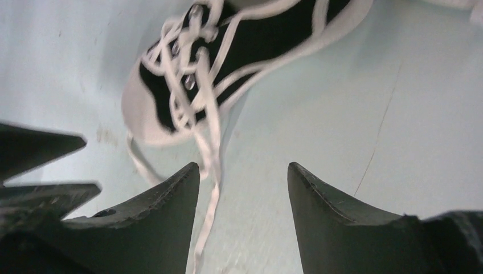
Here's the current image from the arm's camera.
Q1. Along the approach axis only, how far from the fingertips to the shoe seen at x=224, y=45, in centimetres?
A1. 7.1 cm

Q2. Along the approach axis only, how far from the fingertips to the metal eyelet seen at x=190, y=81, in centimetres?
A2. 7.4 cm

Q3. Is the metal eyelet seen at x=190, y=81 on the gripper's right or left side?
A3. left

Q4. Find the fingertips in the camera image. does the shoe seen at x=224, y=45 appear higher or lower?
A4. higher

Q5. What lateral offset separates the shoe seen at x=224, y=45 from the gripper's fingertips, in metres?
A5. left 0.012 m

